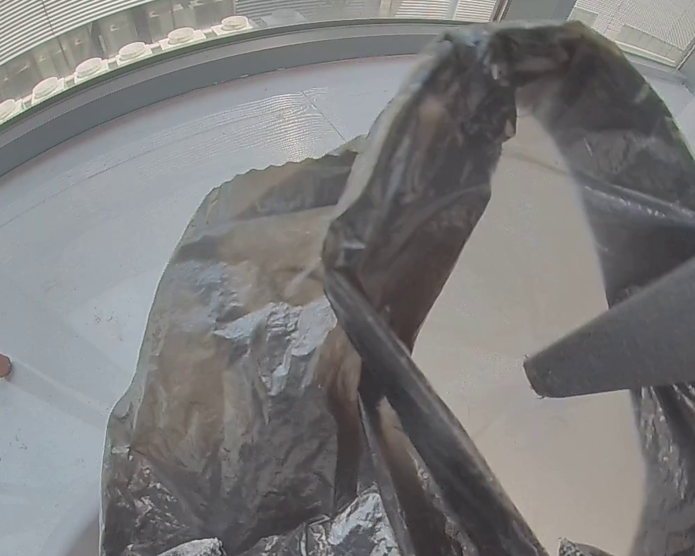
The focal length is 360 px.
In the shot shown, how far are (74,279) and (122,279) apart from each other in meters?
0.07

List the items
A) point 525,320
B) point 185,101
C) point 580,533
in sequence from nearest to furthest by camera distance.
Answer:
1. point 580,533
2. point 525,320
3. point 185,101

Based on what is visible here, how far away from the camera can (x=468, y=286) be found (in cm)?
46.0

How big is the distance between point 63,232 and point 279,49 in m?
0.49

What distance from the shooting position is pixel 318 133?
584mm

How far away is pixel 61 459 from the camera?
0.30 metres

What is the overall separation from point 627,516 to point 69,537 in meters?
0.67

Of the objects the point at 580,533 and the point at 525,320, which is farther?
the point at 525,320

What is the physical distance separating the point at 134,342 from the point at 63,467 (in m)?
0.16

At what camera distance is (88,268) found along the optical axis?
41.9cm

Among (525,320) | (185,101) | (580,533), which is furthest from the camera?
(185,101)

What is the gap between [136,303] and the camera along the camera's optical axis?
0.40 meters

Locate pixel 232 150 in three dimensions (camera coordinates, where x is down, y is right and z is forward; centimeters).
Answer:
(-19.7, -17.3, 54.5)

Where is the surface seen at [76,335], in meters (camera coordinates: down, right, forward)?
(0.050, -0.321, 0.371)

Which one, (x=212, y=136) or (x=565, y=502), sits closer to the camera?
(x=565, y=502)

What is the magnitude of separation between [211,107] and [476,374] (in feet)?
1.96

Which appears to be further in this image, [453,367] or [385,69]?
[385,69]

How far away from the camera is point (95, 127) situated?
1.854ft

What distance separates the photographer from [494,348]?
0.42 m

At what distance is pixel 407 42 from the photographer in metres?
0.76

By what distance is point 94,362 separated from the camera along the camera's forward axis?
0.36m

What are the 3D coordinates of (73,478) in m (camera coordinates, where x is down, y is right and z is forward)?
(0.189, -0.297, 0.288)

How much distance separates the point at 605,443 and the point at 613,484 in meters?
0.06
